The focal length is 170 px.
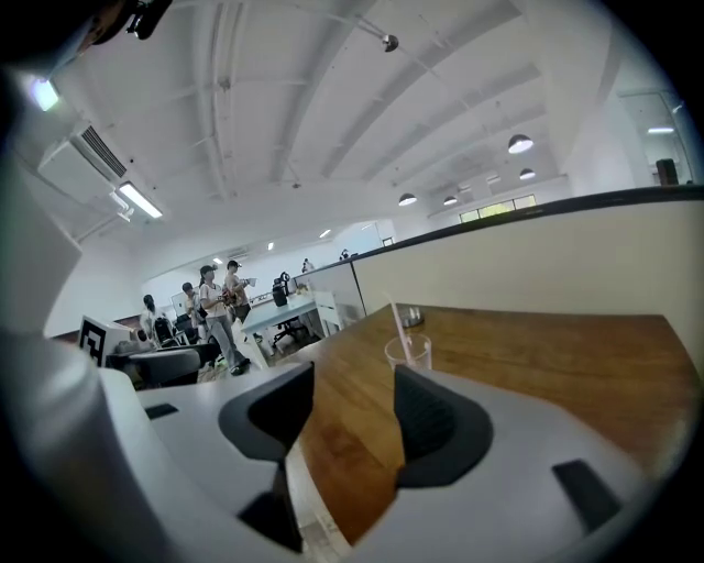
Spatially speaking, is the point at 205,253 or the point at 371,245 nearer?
the point at 205,253

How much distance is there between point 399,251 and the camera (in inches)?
27.91

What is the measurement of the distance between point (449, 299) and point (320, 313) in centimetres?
98.9

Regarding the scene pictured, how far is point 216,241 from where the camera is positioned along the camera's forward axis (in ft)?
10.425

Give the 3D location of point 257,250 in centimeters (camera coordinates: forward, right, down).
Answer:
(431.1, -274.8, -91.4)

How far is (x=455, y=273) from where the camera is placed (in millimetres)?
527

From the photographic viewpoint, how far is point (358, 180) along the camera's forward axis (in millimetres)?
4595

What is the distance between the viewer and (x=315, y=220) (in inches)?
165.25

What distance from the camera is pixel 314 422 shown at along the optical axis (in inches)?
10.32

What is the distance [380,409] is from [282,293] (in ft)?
5.405

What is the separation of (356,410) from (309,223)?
4.422 metres

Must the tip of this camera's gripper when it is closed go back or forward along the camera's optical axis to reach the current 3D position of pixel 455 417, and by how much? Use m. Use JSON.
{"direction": "back", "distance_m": 0.061}

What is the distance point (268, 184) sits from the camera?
140.18 inches

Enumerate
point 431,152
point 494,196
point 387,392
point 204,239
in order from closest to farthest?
point 387,392 < point 204,239 < point 431,152 < point 494,196

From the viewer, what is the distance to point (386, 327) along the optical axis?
1.954 feet

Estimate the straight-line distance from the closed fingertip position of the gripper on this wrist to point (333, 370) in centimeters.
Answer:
37.8

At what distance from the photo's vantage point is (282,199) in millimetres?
3762

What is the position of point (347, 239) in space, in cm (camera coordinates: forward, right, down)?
(540.0, -24.3, -142.8)

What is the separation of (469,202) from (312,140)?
518.6cm

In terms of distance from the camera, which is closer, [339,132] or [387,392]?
[387,392]

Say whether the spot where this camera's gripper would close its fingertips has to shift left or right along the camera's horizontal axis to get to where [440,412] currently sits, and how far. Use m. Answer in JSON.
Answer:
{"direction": "right", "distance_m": 0.042}

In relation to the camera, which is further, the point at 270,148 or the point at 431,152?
the point at 431,152

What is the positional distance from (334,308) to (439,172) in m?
5.813

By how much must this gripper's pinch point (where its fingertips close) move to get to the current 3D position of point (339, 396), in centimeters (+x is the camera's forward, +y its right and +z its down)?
(21.7, -2.6, 19.9)

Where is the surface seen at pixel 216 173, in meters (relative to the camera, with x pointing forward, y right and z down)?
(2.217, -2.563, -2.025)

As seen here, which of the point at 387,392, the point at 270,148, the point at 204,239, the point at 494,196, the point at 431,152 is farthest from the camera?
the point at 494,196

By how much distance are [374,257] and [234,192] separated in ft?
13.629
